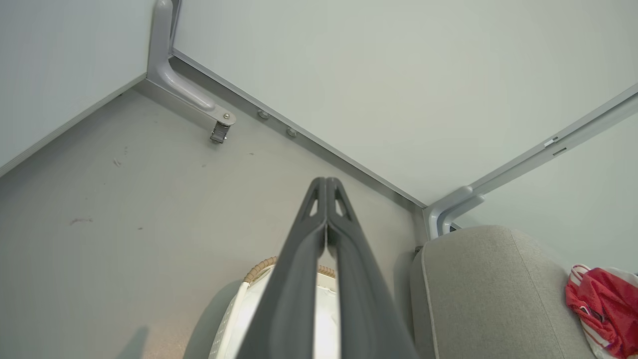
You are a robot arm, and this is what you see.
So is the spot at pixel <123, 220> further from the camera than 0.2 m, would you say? Yes.
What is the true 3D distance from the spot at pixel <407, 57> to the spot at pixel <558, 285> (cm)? Estimated: 54.5 cm.
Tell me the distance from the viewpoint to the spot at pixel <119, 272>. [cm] That's 37.5 cm.
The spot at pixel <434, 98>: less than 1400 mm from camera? Yes.
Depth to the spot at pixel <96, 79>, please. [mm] 380 mm or so.
